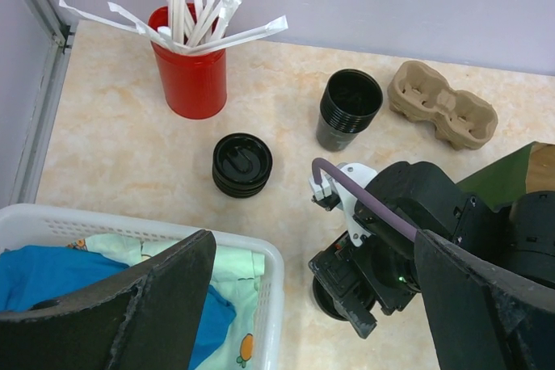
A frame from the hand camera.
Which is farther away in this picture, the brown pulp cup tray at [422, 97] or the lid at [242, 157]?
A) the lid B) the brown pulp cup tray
B
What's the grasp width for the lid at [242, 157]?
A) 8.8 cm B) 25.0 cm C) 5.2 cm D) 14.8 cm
A
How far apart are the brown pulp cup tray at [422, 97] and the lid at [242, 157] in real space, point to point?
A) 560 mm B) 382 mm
B
